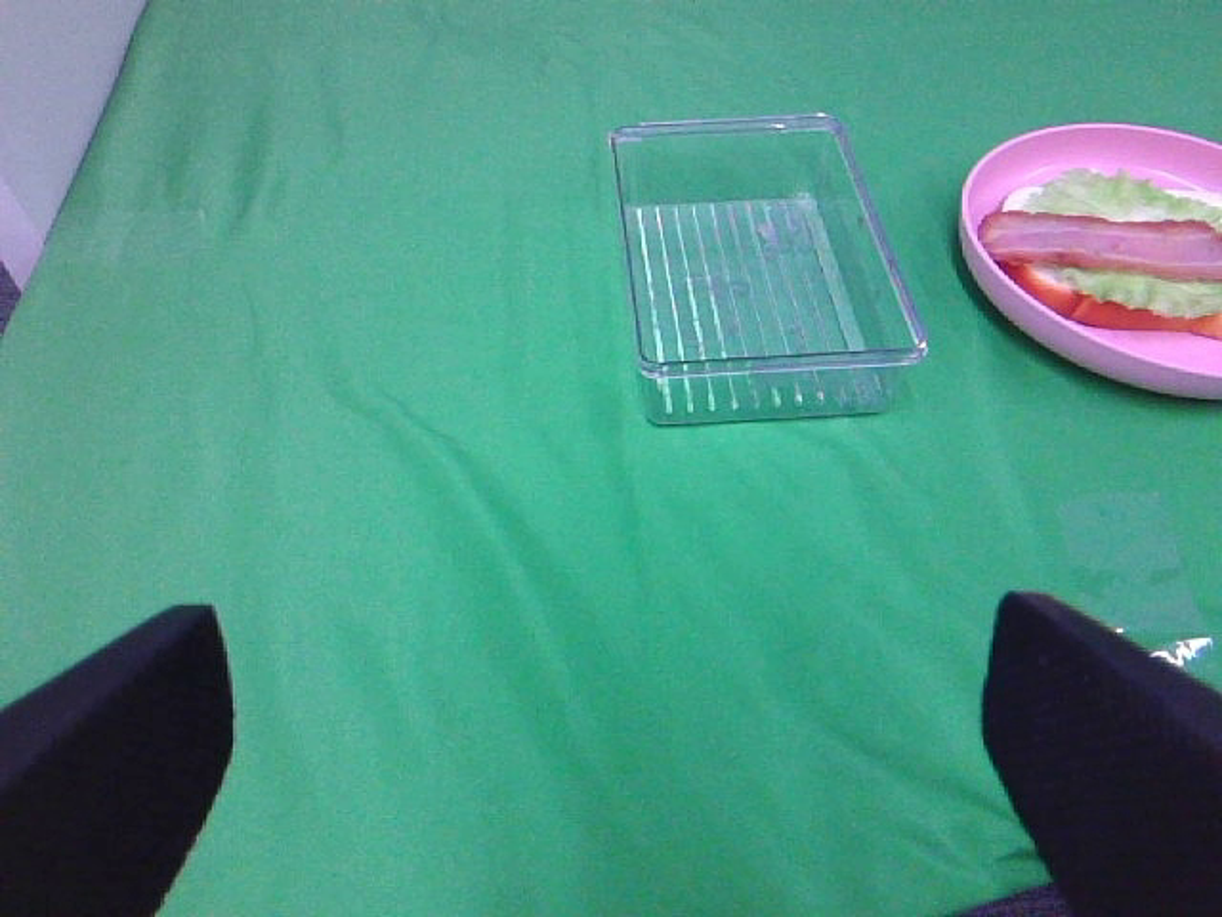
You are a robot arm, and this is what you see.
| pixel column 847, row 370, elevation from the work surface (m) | 0.033 |
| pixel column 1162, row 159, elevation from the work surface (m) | 0.021 |
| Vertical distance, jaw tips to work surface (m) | 0.246 |
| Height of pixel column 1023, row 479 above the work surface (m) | 0.000 |
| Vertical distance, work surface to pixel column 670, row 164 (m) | 0.025 |
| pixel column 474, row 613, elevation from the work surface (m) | 0.000 |
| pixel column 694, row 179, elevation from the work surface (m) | 0.016 |
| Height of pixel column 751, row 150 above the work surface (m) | 0.033 |
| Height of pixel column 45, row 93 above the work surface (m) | 0.048 |
